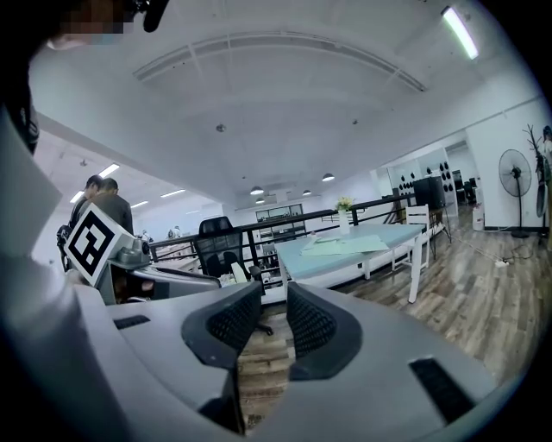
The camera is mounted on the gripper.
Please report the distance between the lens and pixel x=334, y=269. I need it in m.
0.63 m

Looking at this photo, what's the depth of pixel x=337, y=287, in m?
1.47 m

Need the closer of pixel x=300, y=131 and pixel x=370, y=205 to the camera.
Pixel x=370, y=205

